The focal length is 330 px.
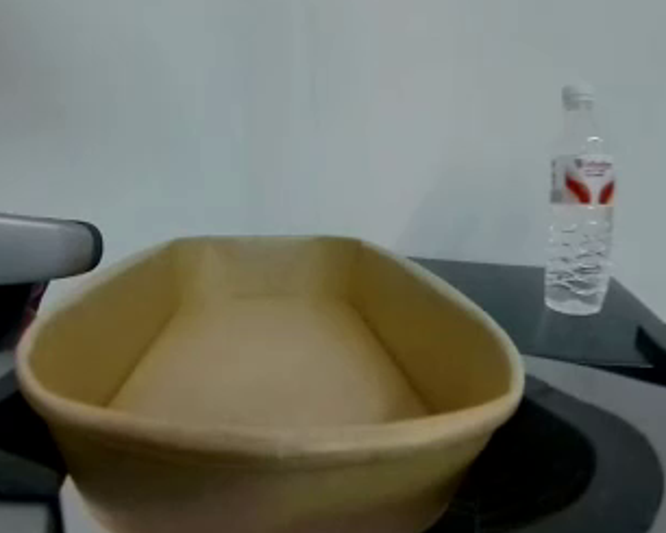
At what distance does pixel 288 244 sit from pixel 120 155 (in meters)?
0.462

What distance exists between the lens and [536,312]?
0.328 meters

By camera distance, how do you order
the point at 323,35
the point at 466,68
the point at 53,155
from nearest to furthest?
the point at 53,155
the point at 466,68
the point at 323,35

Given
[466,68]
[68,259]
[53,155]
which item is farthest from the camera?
[466,68]

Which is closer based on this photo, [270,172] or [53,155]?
[53,155]

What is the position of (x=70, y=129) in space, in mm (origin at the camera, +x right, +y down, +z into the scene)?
(-401, -198, 374)

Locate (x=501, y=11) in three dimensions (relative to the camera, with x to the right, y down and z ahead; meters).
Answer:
(0.317, -0.422, 0.449)

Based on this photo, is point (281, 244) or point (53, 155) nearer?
point (281, 244)

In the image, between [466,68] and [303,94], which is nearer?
[466,68]

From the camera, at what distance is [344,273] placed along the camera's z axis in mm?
179

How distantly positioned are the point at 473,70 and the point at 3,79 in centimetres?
75.6

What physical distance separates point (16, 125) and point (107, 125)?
0.149m

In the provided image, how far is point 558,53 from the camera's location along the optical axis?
0.431m

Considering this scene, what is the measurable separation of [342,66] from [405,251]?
15.75 inches

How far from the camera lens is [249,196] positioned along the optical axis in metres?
0.718

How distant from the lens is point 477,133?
529 millimetres

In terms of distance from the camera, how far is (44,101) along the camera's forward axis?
32.6 centimetres

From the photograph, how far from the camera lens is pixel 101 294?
0.094 metres

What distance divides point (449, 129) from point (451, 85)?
3.14 inches

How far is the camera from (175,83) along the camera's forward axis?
1.676 ft

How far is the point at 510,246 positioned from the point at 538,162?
148 millimetres

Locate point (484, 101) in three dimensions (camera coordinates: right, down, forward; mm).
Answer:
(272, -273, 510)

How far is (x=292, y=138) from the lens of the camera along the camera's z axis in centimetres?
69.3
